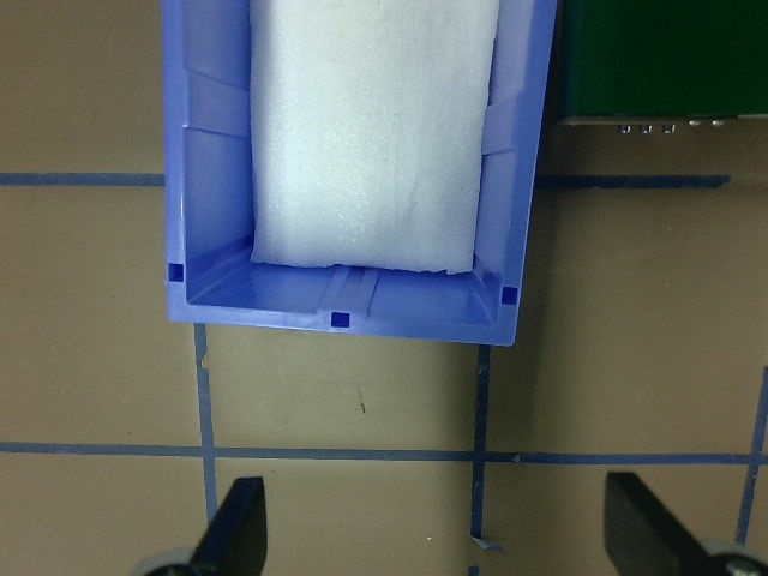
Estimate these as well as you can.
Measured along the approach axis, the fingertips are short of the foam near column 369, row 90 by 242mm.
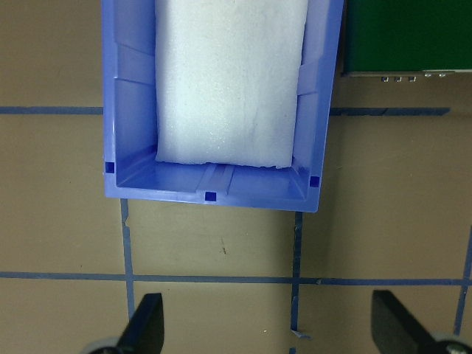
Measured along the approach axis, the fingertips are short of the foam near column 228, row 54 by 243mm.
